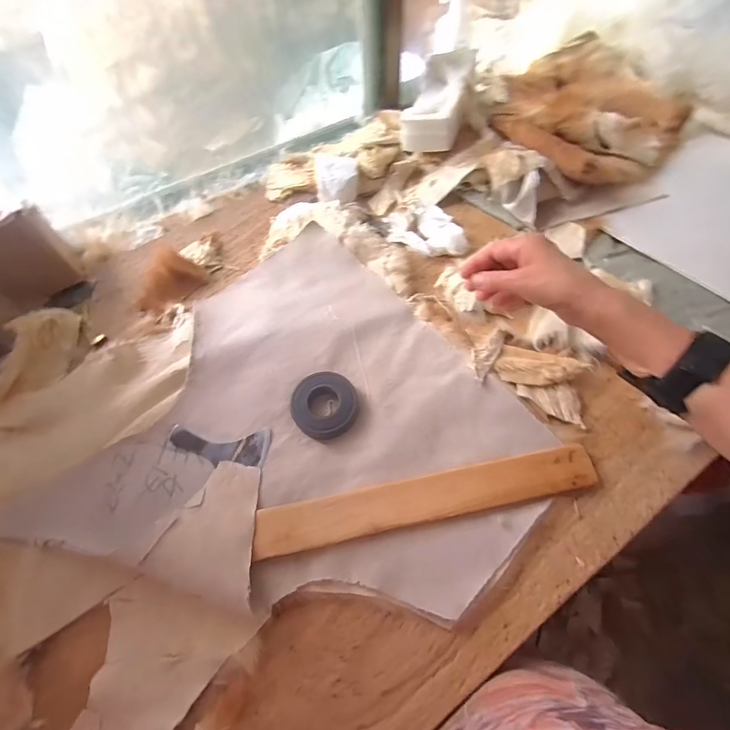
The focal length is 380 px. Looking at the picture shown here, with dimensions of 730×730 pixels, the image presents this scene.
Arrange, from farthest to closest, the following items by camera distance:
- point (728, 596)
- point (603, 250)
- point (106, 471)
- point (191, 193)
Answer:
point (728, 596) → point (191, 193) → point (603, 250) → point (106, 471)

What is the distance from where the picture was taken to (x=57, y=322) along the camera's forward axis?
21.41 inches

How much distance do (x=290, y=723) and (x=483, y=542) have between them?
0.262 meters

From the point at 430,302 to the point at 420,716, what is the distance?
0.493 metres

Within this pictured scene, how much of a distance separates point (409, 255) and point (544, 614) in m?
0.508

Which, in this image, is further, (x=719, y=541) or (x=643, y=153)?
(x=719, y=541)

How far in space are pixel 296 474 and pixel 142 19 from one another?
1.816 m

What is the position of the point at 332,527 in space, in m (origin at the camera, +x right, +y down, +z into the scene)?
(-0.038, 0.188, 0.435)

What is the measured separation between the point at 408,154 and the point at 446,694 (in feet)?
2.614

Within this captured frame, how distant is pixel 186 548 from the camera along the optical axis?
0.408 m

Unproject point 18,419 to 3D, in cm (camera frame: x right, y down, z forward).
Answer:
(-44.8, 7.1, 48.9)

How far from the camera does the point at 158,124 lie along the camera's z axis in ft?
5.090

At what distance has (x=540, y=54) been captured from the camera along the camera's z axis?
0.744 metres

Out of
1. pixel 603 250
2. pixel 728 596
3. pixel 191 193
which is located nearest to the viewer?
pixel 603 250

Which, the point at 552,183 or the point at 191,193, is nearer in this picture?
the point at 552,183

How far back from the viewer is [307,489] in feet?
1.519

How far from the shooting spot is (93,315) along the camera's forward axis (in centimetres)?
58.9

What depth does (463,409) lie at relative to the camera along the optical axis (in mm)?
485

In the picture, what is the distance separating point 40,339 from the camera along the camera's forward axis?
20.78 inches

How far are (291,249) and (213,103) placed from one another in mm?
1479

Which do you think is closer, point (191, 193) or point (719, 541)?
point (191, 193)

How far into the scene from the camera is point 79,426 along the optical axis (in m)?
0.492

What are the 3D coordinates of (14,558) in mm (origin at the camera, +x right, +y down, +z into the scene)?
(-381, 210, 410)
